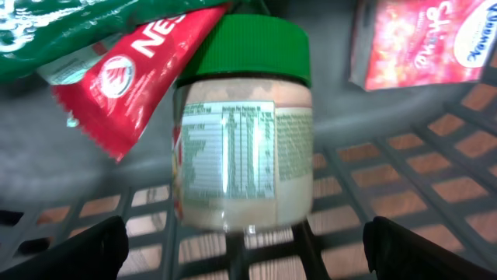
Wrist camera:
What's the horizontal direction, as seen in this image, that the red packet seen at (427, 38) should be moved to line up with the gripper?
left

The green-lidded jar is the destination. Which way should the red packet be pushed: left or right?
left

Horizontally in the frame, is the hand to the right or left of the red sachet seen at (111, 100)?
right

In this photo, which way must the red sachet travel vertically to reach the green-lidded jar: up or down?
down

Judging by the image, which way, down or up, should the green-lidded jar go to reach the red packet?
up

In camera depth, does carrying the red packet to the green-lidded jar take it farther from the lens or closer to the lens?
closer

